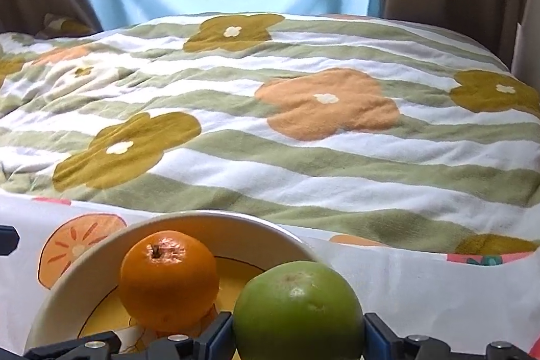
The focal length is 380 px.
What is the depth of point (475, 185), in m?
0.549
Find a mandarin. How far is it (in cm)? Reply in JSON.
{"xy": [169, 279], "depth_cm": 19.5}
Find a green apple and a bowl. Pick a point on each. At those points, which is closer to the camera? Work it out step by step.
Green apple: at (296, 318), depth ≈ 11.5 cm
Bowl: at (81, 304), depth ≈ 22.2 cm
Comparison: 11.5 < 22.2
Closer to the camera: green apple
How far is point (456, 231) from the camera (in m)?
0.492
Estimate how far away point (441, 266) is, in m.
0.255
